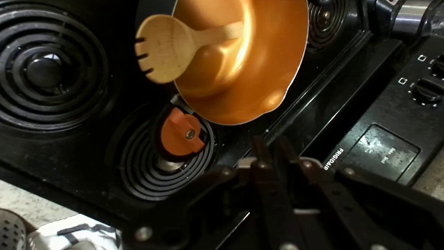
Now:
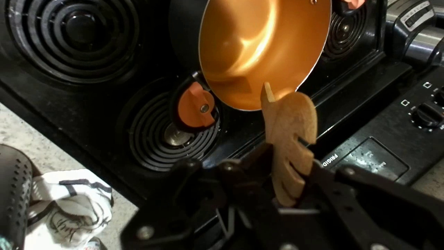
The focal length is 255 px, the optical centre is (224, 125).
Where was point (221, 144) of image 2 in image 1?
[220, 158]
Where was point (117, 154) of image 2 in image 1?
[112, 192]
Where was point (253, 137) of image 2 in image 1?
[252, 144]
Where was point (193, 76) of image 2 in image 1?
[172, 102]
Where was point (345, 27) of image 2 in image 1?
[326, 14]
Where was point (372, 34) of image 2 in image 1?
[355, 15]
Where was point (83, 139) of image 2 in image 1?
[71, 185]
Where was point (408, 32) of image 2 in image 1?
[392, 6]
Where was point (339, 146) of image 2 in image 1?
[343, 139]
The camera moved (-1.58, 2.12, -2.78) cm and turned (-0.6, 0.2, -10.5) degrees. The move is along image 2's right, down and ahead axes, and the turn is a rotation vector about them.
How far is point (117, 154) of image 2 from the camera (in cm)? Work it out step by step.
In image 1: (112, 192)
Lens distortion: small
With the camera's turn undone = (112, 192) rotated by (0.6, -0.2, 10.5) degrees = (101, 168)
Disparity in x = 101 - 117 = -16 px
Pixels from centre = 101 - 224 = -123 px
Depth = (focal length · move right - pixels from centre · move ahead) / disparity = (255 · (-1.58) - (-123) · (-2.78)) / (-16) = (-402.9 - 341.94) / (-16) = -744.84 / (-16) = 46.6 cm
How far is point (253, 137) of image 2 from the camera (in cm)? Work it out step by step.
In image 1: (252, 144)
Lens distortion: small
With the camera's turn undone = (252, 144) rotated by (0.6, -0.2, 10.5) degrees = (247, 146)
Disparity in y = 146 - 137 = 9 px, too small to triangulate
Depth by eye ≈ 63.9 cm
